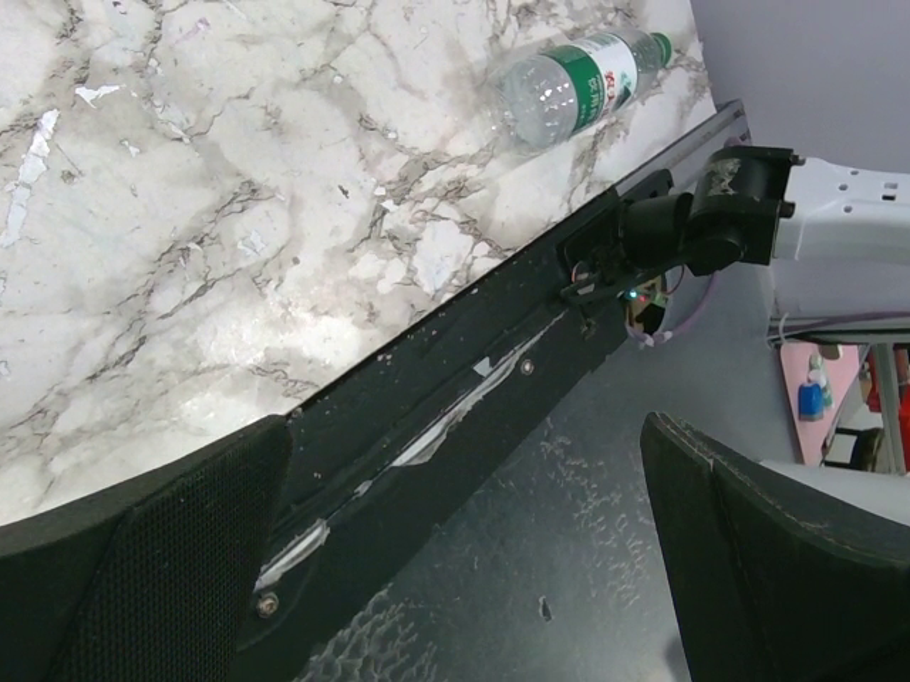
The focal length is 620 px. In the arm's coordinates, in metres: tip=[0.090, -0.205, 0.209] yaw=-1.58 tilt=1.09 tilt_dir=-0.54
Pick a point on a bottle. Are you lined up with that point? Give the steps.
Bottle: at (558, 91)
Spot straight below the gripper: (175, 385)
Offset right in the image ≈ 0.220 m
Offset up in the image ≈ 0.189 m
Image right, in the arm's axes = (cos(yaw), sin(yaw)) = (cos(-1.58), sin(-1.58)) = (-0.009, -1.000)
Image up, in the arm's axes = (-sin(yaw), cos(yaw)) = (1.000, -0.009)
Move = offset right × image right + offset up × image up = 0.220 × (-0.009, -1.000) + 0.189 × (1.000, -0.009) = (0.187, -0.222) m
Goal = tip + move = (0.090, -0.205) + (0.187, -0.222) = (0.277, -0.427) m
Length of the move = √(0.187² + (-0.222)²) = 0.290 m
Lined up (within 0.02 m)? 0.290 ≥ 0.02, so no
